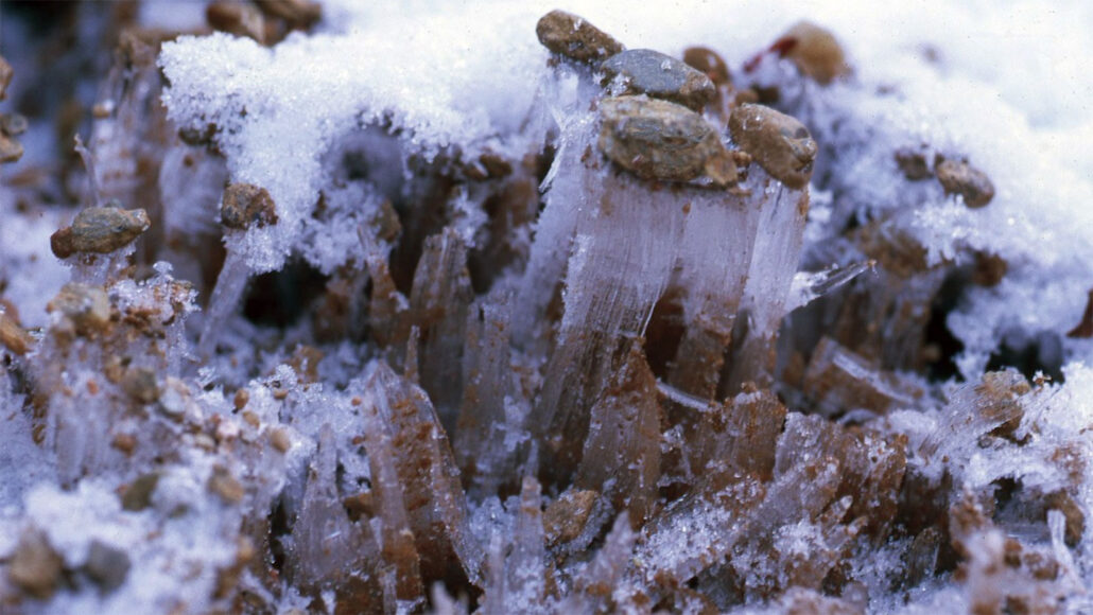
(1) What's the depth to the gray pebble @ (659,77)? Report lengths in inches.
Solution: roughly 7 in
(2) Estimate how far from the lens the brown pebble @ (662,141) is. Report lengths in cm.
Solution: roughly 17 cm
